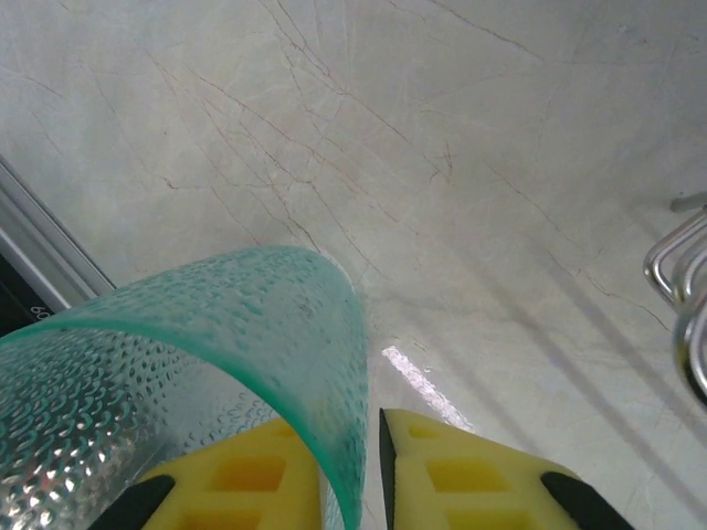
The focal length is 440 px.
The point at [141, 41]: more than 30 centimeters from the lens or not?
No.
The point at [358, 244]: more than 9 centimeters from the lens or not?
Yes.
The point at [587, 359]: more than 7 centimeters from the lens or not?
Yes.
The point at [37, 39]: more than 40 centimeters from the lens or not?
No.
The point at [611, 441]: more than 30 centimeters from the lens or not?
No.
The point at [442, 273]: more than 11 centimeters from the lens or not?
Yes.
